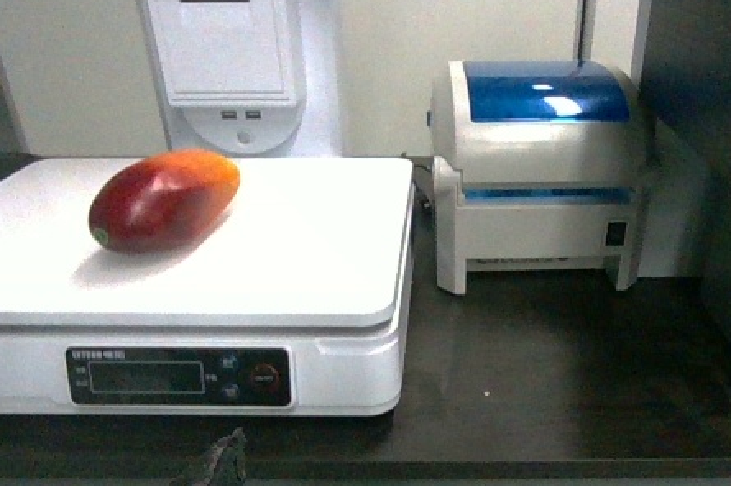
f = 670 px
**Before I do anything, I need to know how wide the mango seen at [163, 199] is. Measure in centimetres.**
The mango seen at [163, 199]: about 6.5 centimetres.

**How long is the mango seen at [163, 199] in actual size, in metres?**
0.092 metres or so.

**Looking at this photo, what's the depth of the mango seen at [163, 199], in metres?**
The depth is 0.403 metres.

